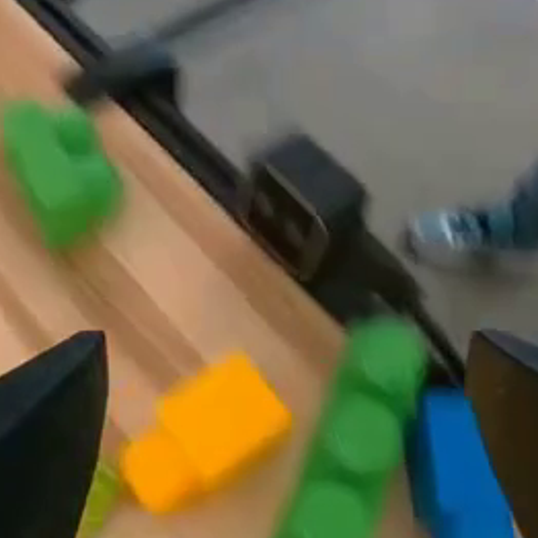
Which way would a fan aimed from the blue brick located at (460, 479) at the yellow brick located at (218, 426) push the air, right or left as seen by the camera?
=> left
A bar sliding in from the left side of the image would reach which one last, the blue brick located at (460, 479) or the yellow brick located at (218, 426)?
=> the blue brick
Going left to right through the image, is the long green brick located at (335, 473) the first of the long green brick located at (335, 473) and the small green brick located at (60, 173) you would count?
=> no
Suppose a hand passes sideways just in front of the lens, blocking the small green brick located at (60, 173) earlier than the long green brick located at (335, 473). From which side, right or left, did it enter?
=> left
